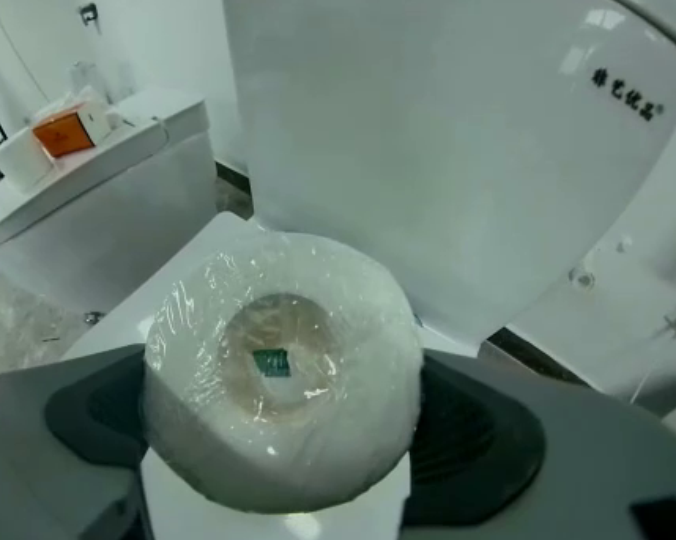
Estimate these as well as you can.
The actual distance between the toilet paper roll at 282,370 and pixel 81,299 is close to 0.73 metres.
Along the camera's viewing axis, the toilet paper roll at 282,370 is 0.07 metres out.
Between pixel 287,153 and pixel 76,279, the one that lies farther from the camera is pixel 76,279.
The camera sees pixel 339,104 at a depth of 0.15 metres.
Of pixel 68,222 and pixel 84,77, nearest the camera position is pixel 68,222.
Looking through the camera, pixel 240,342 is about 0.07 metres away.
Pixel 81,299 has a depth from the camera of 0.40 metres.
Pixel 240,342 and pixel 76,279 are 0.66 metres apart.
